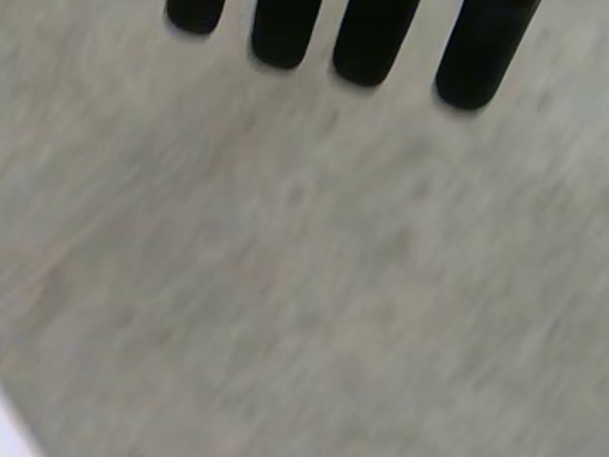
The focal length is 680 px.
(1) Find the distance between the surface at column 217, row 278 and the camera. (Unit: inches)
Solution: 25
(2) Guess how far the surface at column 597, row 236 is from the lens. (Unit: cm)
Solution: 61
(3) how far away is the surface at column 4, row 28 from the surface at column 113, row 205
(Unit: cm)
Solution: 24
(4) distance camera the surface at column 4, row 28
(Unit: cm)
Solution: 68
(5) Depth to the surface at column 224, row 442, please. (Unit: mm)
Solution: 618
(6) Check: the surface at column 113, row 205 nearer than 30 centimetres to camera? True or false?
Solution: False
